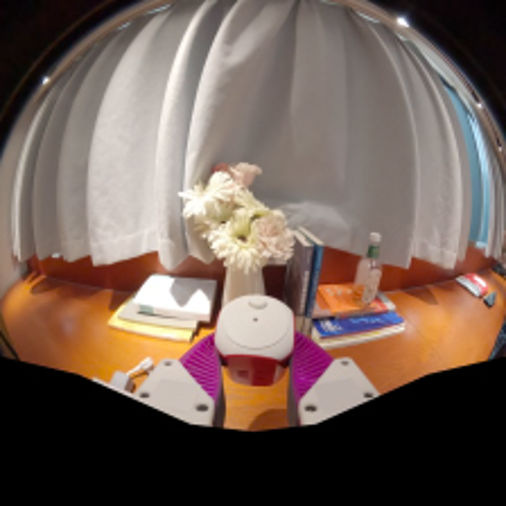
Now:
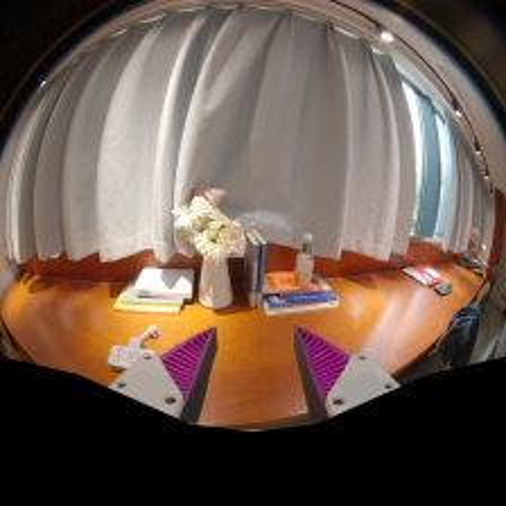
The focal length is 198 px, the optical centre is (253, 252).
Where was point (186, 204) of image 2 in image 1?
[200, 184]
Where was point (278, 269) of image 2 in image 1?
[332, 282]
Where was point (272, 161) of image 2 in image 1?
[321, 134]
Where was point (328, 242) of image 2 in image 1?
[398, 245]
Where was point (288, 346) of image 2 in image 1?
hidden
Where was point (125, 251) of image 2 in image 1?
[123, 253]
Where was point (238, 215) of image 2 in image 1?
[278, 206]
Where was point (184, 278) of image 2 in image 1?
[201, 293]
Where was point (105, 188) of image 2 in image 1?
[97, 170]
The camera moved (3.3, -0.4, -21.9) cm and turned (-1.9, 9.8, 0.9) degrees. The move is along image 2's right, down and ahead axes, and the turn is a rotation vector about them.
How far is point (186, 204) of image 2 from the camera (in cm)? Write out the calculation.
Same point in image 1: (200, 184)
Lens distortion: too large to triangulate
Estimated depth ~ 57.2 cm
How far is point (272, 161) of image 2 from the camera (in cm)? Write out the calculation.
Same point in image 1: (321, 134)
Lens distortion: too large to triangulate
Estimated depth ~ 68.7 cm
